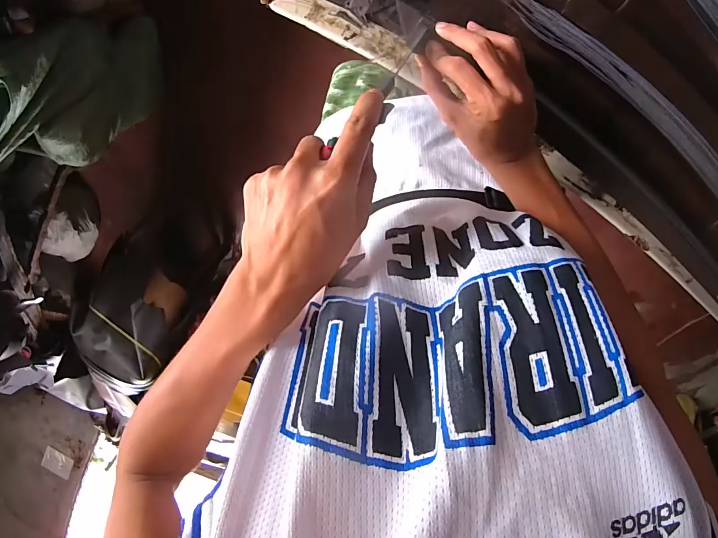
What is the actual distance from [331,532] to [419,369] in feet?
0.341

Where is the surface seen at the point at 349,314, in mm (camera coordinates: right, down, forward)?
(-6, 28, 246)

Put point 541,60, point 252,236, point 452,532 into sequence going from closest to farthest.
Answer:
point 452,532, point 252,236, point 541,60

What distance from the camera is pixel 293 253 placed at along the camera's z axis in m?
0.242

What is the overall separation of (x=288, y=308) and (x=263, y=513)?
0.428 feet

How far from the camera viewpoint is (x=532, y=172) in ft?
1.064

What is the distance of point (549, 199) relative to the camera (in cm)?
31.9

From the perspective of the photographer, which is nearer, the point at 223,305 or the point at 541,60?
the point at 223,305

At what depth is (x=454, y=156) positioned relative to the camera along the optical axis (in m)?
0.393

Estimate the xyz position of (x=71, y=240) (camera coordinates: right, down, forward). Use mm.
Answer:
(-1532, -108, 1738)

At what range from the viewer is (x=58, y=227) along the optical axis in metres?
1.666

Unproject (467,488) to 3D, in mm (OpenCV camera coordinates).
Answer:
(44, 93, 146)

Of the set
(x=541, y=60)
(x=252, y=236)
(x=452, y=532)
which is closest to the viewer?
(x=452, y=532)

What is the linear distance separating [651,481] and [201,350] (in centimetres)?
28.1

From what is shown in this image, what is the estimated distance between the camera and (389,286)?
0.260 meters

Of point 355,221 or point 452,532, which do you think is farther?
point 355,221

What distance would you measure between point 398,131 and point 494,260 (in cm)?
25.0

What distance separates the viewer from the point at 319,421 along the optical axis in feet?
0.617

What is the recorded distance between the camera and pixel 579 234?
314mm

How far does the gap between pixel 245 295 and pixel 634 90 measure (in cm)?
38.4

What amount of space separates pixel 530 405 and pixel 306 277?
15.0cm

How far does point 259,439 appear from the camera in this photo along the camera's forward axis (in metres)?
0.205
